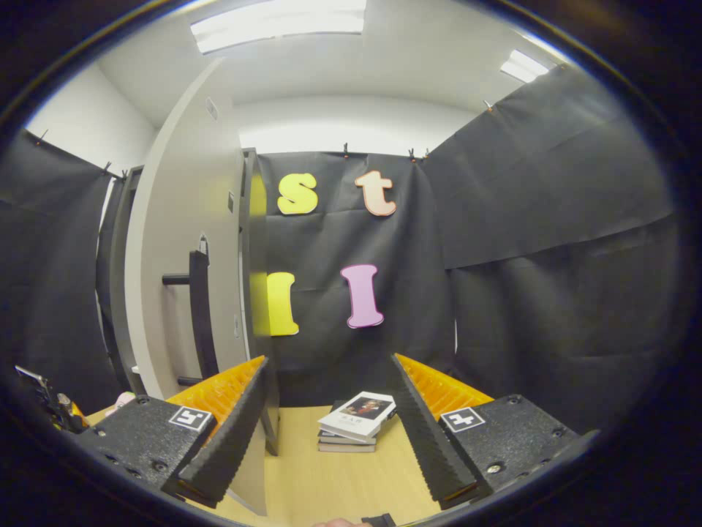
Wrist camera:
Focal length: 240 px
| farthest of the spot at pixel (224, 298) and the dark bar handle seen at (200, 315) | The spot at pixel (224, 298) |
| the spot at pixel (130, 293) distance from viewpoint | 10 centimeters |
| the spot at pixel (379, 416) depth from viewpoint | 61 centimeters |
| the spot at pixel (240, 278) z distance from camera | 46 centimeters |
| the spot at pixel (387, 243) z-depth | 102 centimeters |
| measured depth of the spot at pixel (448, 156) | 91 centimeters |
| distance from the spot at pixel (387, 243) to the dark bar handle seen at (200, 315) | 93 centimeters |
